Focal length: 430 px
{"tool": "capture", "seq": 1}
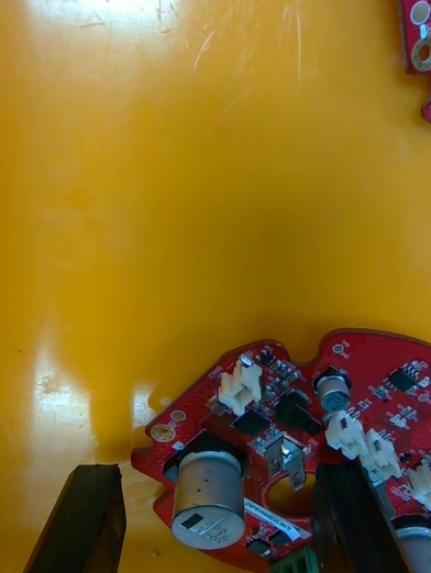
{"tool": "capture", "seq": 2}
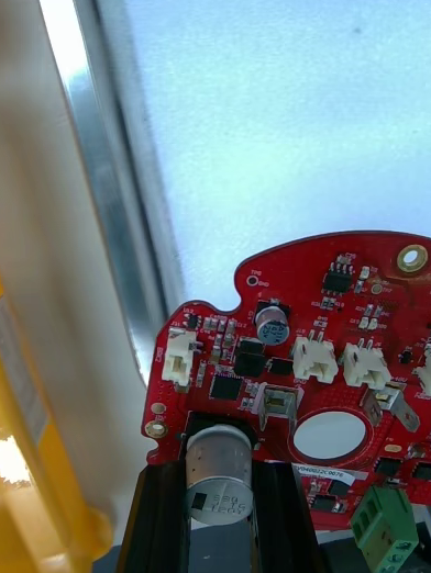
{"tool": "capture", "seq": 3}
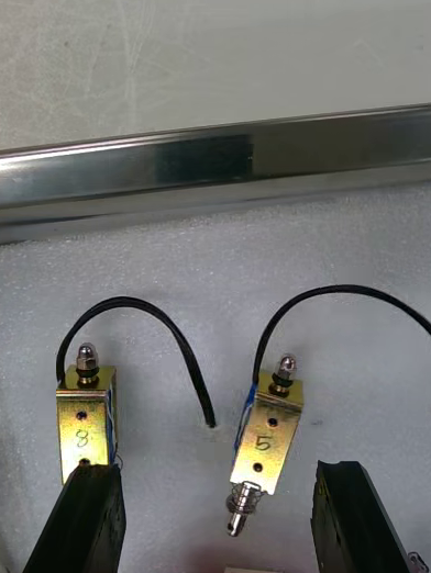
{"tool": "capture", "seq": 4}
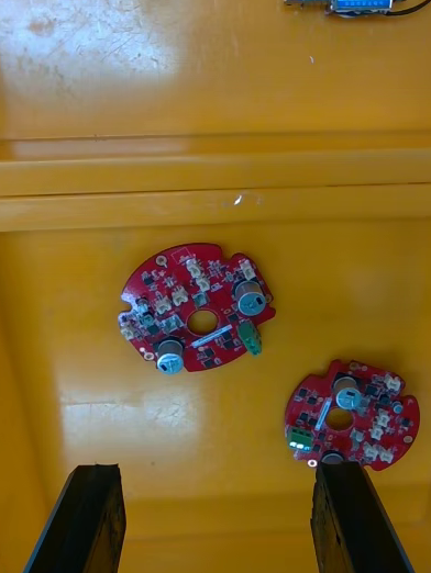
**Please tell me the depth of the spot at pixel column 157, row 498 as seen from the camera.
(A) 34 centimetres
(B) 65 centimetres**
A

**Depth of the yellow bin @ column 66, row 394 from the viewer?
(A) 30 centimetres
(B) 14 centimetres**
A

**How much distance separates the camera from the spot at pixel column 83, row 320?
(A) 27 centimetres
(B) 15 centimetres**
A

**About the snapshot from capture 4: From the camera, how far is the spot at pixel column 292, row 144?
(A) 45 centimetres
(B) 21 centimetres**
B

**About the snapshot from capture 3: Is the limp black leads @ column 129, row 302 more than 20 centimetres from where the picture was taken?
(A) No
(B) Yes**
A

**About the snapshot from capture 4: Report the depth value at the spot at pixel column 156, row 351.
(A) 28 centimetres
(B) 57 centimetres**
A

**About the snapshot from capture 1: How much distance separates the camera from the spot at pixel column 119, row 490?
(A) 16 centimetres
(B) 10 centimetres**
B

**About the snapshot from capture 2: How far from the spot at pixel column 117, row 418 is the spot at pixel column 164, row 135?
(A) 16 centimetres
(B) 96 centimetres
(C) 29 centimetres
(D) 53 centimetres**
A

